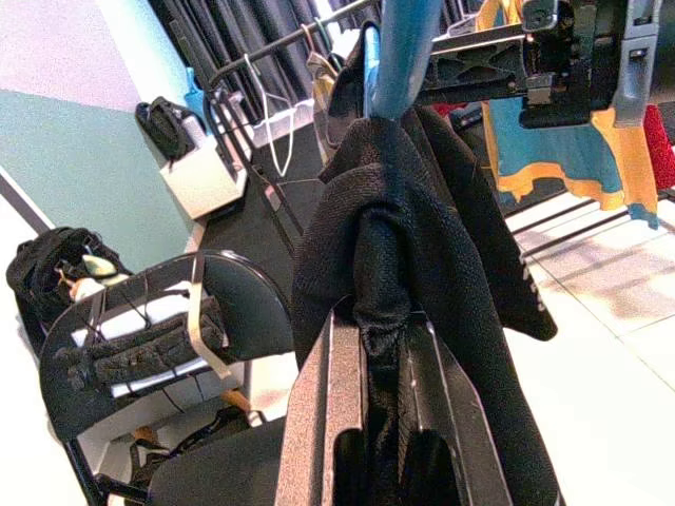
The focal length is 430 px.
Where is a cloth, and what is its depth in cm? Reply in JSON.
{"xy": [387, 242], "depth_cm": 8.9}
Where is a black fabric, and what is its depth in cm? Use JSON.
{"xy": [247, 473], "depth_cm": 70.5}
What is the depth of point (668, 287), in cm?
104.8
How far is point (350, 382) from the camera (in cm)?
7.4
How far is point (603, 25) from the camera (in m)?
0.160
